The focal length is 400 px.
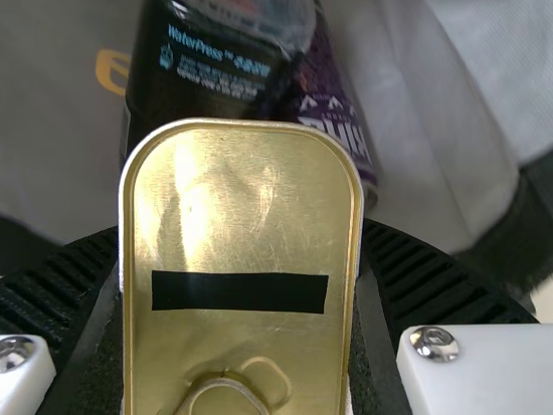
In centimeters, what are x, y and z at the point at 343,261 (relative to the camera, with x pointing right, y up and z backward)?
(1.6, -1.3, -9.5)

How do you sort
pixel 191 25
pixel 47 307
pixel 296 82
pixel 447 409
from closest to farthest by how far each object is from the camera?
pixel 447 409, pixel 47 307, pixel 191 25, pixel 296 82

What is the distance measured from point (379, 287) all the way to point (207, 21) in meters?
0.107

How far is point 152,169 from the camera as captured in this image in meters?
0.091

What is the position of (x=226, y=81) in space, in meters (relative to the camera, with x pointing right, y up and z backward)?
(-0.019, 0.048, -0.150)

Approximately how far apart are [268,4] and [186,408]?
13.2 cm

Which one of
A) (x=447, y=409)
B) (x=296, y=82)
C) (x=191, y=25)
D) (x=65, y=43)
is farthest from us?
(x=65, y=43)

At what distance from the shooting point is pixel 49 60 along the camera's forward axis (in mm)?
245

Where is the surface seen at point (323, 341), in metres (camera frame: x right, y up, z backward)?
(0.011, -0.032, -0.096)

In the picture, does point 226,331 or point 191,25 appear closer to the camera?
point 226,331

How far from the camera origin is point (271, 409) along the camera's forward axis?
0.097m

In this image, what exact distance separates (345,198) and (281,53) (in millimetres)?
78

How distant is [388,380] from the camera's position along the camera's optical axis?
0.216 feet

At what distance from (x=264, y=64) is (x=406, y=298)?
0.338 ft

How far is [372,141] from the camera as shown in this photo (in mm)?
213

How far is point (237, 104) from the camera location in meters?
0.158

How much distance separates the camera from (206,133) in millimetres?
91

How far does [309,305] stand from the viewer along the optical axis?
0.312ft

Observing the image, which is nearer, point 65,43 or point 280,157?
point 280,157

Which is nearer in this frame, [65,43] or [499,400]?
[499,400]

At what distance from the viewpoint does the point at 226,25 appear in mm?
137

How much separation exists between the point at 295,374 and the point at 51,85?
0.235m

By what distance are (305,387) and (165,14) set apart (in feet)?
0.414
